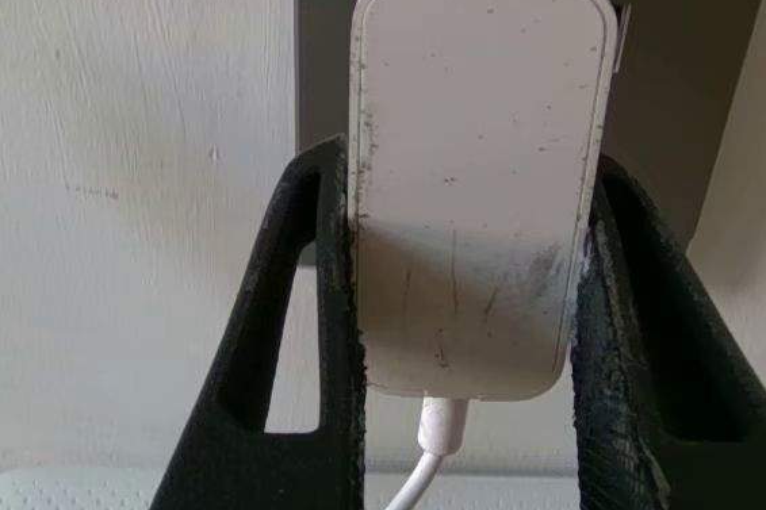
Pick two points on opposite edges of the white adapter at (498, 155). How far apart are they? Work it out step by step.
Physical span ≈ 2.9 cm
Edge pixels: (351, 143), (595, 164)
Apparent span = sqrt((595 - 351)^2 + (164 - 143)^2) = 245 px
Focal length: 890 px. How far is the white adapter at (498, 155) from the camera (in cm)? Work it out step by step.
Depth = focal length * physical span / apparent span = 890 * 2.9 / 245 = 10.5 cm
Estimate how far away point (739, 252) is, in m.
0.208
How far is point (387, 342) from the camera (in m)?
0.120
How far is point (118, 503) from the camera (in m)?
0.245
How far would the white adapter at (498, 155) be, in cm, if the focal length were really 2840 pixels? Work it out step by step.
Depth = focal length * physical span / apparent span = 2840 * 2.9 / 245 = 33.6 cm
